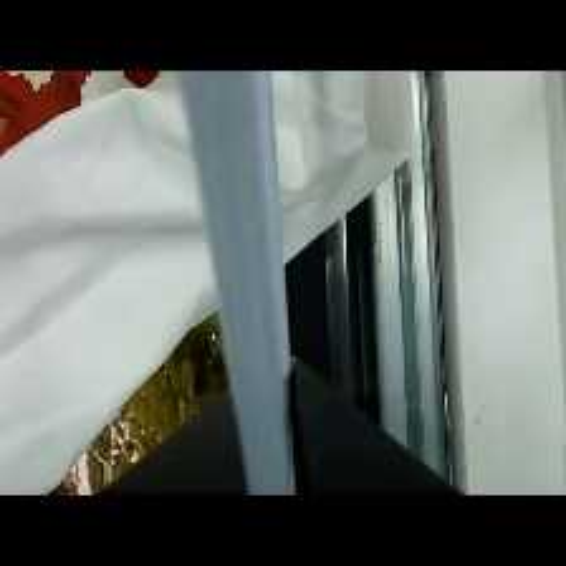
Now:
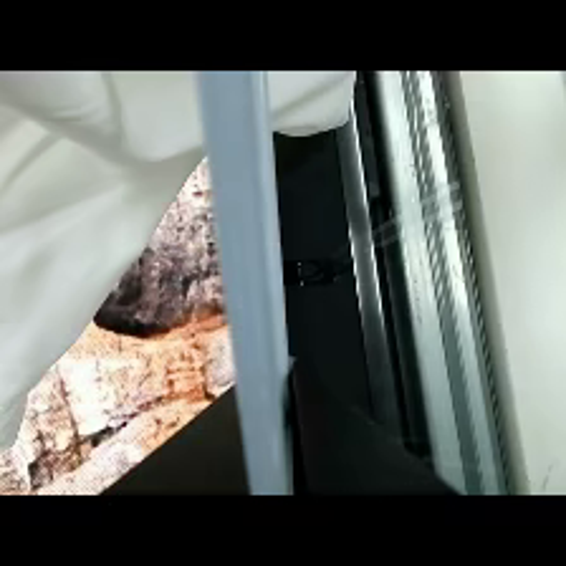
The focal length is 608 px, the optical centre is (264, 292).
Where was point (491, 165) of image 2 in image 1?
[466, 113]
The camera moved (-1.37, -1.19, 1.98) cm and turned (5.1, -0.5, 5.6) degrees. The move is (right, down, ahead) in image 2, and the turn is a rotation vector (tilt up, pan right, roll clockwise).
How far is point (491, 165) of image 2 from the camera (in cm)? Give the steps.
Same point in image 1: (466, 113)
Lens distortion: small
Corrected for the turn = (466, 113) rotated by (-5.1, 0.5, -5.6) degrees = (452, 151)
Shift in x = 452 - 491 = -39 px
Pixels from centre = 452 - 264 = 188 px
Depth = (focal length * move right - pixels from centre * move ahead) / shift = (608 * (-1.37) - 188 * 1.98) / (-39) = (-832.96 - 372.24) / (-39) = -1205.2 / (-39) = 30.9 cm
